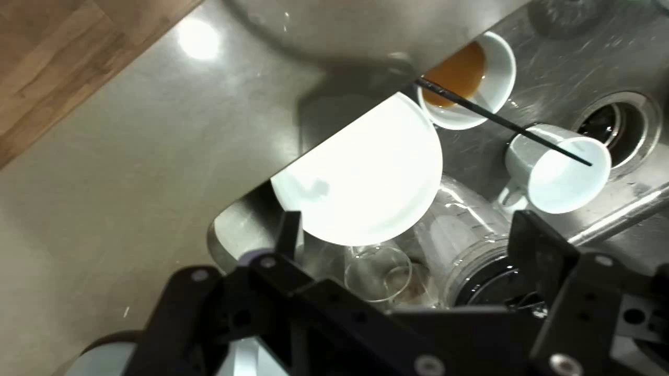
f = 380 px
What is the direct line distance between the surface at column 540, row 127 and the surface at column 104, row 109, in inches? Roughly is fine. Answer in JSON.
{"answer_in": 17}

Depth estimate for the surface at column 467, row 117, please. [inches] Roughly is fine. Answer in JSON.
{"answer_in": 15}

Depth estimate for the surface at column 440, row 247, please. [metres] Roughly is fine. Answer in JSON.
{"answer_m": 0.35}

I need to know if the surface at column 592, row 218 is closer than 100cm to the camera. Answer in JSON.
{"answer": true}

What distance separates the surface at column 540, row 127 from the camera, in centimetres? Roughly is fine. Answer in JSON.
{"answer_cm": 43}

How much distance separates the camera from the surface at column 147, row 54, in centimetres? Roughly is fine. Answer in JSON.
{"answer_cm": 20}

